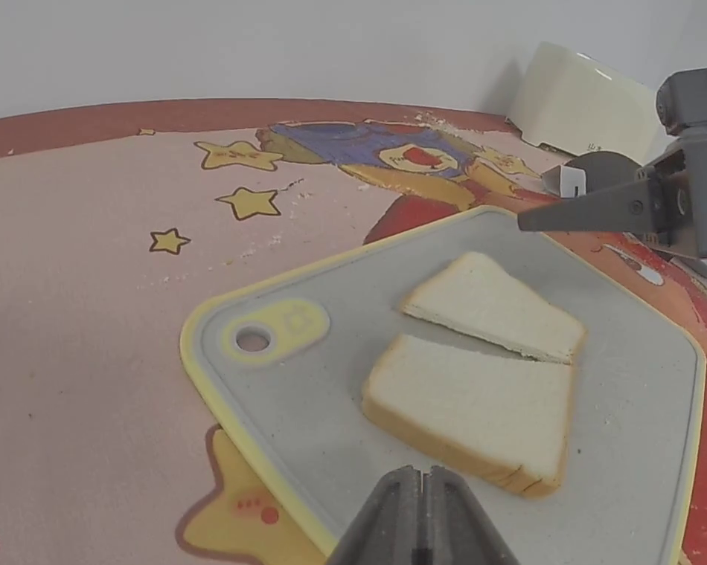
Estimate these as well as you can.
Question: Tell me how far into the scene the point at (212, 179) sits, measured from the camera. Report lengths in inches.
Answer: Somewhere near 9.7 inches.

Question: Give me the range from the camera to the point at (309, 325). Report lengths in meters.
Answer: Maybe 0.162 meters.

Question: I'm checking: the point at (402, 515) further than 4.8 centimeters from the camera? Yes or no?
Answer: yes

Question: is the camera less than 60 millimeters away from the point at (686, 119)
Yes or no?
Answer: no

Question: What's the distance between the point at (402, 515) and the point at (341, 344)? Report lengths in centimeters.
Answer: About 9.5 centimeters apart.

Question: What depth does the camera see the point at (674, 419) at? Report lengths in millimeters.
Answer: Its depth is about 151 millimeters.

